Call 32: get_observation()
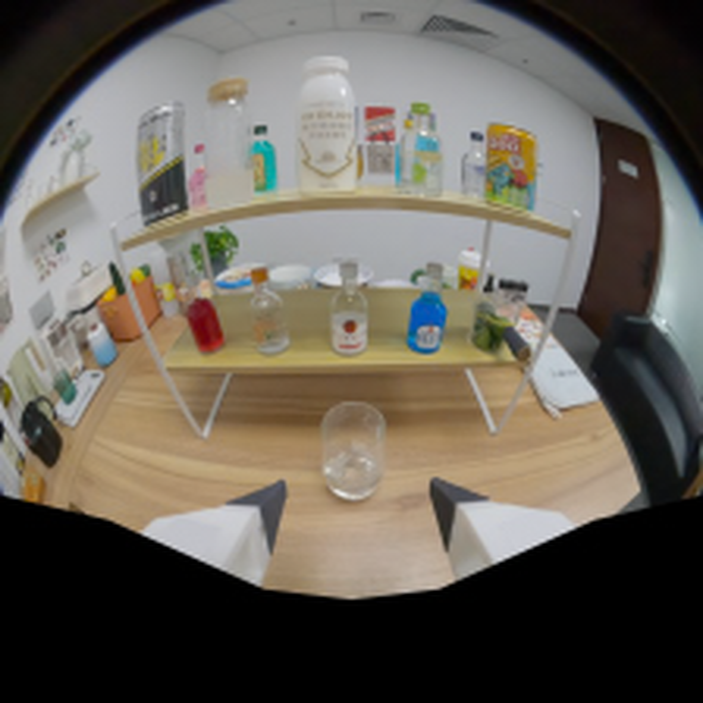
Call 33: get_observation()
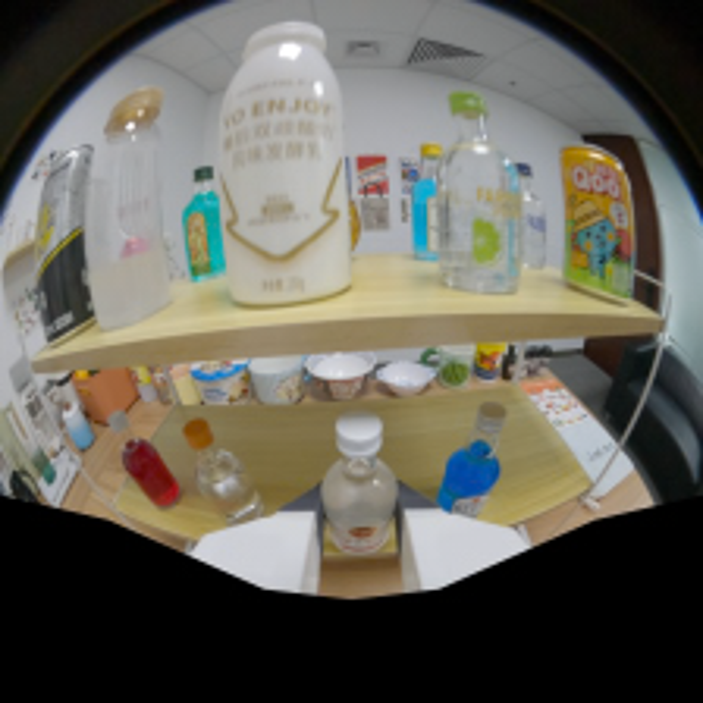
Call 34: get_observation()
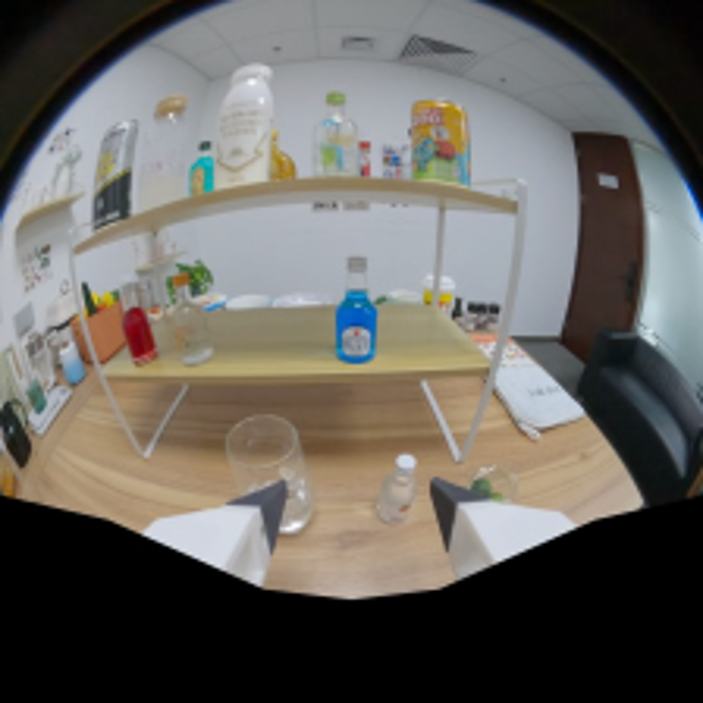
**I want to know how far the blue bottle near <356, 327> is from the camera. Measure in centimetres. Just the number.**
25

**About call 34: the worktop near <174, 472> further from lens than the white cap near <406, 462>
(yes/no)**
Yes

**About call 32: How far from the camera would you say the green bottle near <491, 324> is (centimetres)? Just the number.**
28

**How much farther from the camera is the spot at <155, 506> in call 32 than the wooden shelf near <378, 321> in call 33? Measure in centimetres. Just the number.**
20

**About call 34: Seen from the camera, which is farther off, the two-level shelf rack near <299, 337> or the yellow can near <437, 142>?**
two-level shelf rack

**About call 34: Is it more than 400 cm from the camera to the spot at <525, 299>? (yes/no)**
No

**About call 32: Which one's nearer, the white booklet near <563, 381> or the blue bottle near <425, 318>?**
blue bottle

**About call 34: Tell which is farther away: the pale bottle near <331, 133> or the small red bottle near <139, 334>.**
small red bottle

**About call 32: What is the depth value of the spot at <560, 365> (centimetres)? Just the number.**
49

